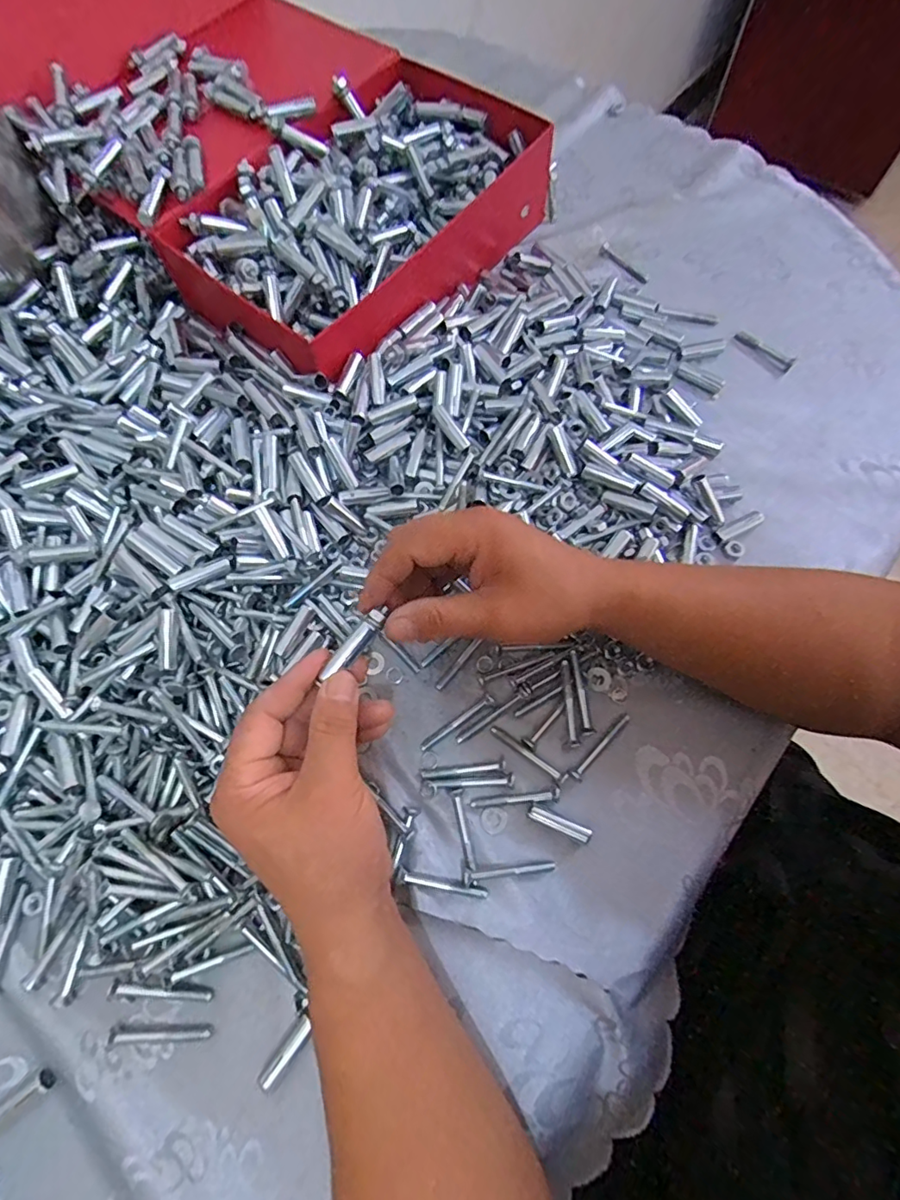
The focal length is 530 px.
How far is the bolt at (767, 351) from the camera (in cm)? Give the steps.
Opposite edges: (733, 335), (792, 367)
Actual size ≈ 5.8 cm
Apparent size = sqrt((792 - 733)^2 + (367 - 335)^2) = 67 px
Distance from the camera = focal length * actual size / apparent size = 530 * 5.8 / 67 = 45.9 cm
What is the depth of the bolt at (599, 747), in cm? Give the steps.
Opposite edges: (629, 717), (570, 779)
Actual size ≈ 5.5 cm
Apparent size = sqrt((629 - 570)^2 + (779 - 717)^2) = 86 px
Distance from the camera = focal length * actual size / apparent size = 530 * 5.5 / 86 = 33.9 cm
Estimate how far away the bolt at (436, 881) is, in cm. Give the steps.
Opposite edges: (395, 875), (487, 895)
Actual size ≈ 5.7 cm
Apparent size = sqrt((487 - 395)^2 + (895 - 875)^2) = 94 px
Distance from the camera = focal length * actual size / apparent size = 530 * 5.7 / 94 = 32.1 cm
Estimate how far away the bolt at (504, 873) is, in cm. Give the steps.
Opposite edges: (464, 879), (555, 864)
Actual size ≈ 5.6 cm
Apparent size = sqrt((555 - 464)^2 + (879 - 864)^2) = 92 px
Distance from the camera = focal length * actual size / apparent size = 530 * 5.6 / 92 = 32.3 cm
